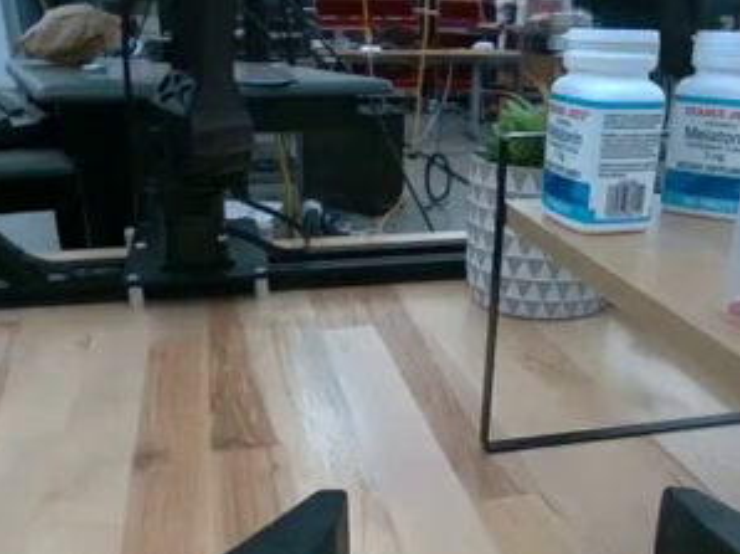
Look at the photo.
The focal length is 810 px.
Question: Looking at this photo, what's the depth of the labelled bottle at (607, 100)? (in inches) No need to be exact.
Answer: 13 inches

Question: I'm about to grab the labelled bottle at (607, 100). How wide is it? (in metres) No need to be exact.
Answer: 0.05 metres

